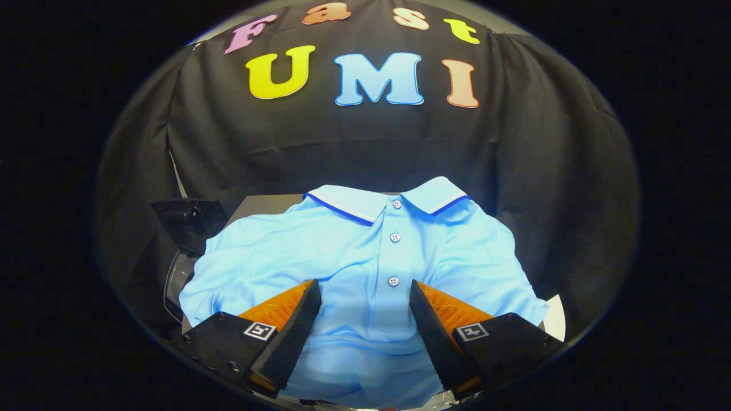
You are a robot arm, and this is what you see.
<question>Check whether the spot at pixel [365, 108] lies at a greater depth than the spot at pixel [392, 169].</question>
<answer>no</answer>
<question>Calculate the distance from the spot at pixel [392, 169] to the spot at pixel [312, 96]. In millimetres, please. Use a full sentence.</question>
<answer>In the real scene, the spot at pixel [392, 169] and the spot at pixel [312, 96] are separated by 519 mm, point to point.</answer>
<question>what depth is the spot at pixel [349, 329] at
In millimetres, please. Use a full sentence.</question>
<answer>The z-distance from the camera to the spot at pixel [349, 329] is 98 mm.</answer>
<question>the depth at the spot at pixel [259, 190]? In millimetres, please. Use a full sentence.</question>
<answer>The camera depth at the spot at pixel [259, 190] is 779 mm.</answer>
